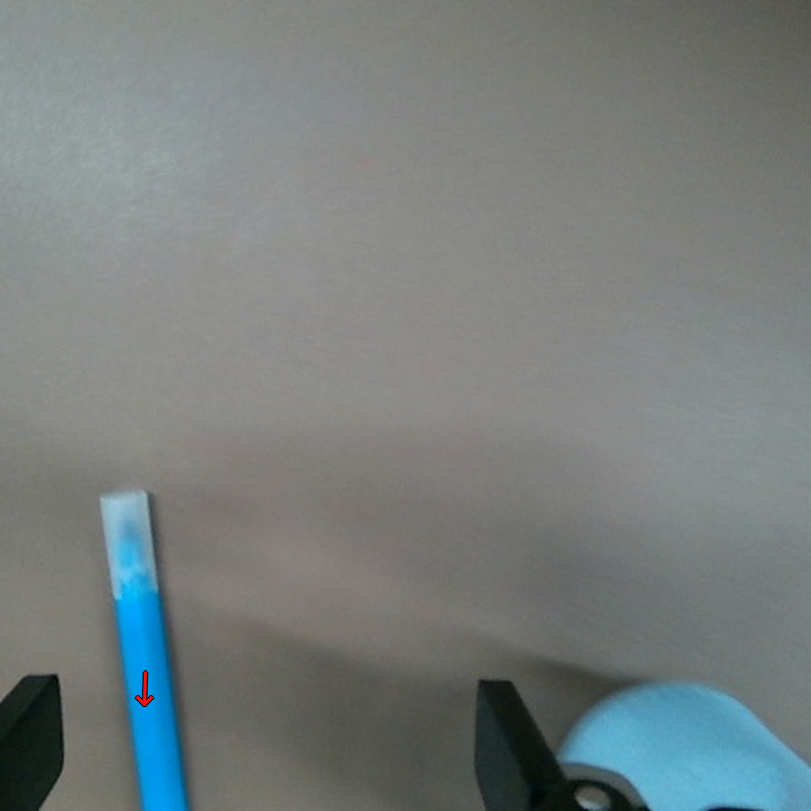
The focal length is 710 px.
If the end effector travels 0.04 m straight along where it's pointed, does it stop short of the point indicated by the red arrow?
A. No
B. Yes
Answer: B
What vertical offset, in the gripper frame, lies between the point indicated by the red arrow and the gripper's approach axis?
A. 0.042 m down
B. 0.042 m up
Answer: A
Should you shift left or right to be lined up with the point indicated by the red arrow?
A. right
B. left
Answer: B
